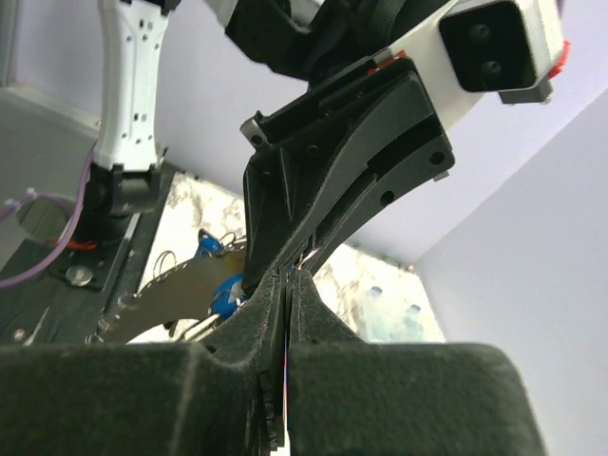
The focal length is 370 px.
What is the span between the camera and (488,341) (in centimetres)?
82.4

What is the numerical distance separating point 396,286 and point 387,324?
18.9 cm

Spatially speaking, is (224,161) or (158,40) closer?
(158,40)

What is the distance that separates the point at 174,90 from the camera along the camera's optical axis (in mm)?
708

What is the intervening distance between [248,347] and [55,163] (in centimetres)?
67.2

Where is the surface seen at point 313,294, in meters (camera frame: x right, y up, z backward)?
(0.002, -0.019, -0.112)

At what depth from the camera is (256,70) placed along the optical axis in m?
0.696

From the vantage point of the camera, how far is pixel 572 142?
81.6 centimetres

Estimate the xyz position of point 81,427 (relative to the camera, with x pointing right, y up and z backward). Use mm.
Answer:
(-18, -15, -29)

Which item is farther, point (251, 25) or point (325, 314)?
point (251, 25)

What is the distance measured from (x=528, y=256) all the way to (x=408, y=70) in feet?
2.603

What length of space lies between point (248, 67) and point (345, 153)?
599 millimetres

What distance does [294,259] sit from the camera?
16.4cm

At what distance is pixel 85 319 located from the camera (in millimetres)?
469

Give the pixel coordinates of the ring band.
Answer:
(158,285)

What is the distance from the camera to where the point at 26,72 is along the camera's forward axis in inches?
26.18

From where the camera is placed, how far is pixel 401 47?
0.180 m

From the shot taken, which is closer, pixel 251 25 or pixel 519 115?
pixel 251 25
